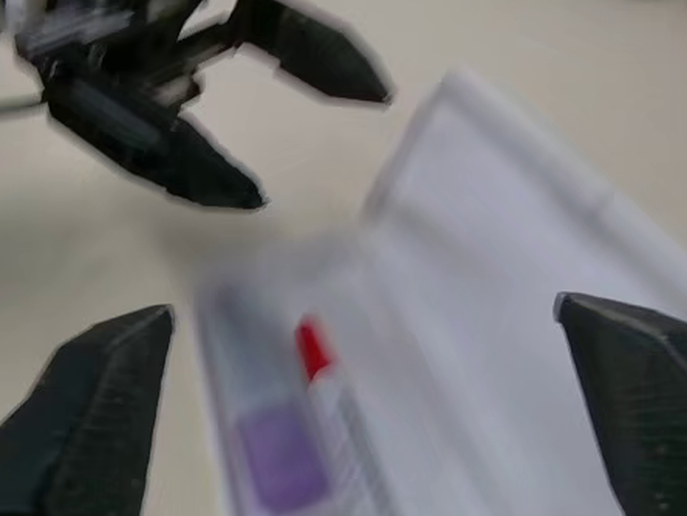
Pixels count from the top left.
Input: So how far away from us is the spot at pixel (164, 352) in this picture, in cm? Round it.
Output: approx. 10 centimetres
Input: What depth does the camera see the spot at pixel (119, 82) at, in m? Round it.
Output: approx. 0.20 metres
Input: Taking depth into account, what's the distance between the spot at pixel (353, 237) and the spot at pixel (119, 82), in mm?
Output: approx. 152 millimetres
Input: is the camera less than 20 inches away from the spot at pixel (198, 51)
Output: yes
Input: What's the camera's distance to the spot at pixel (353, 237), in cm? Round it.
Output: approx. 32 centimetres
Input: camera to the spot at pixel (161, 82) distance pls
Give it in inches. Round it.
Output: approx. 10 inches
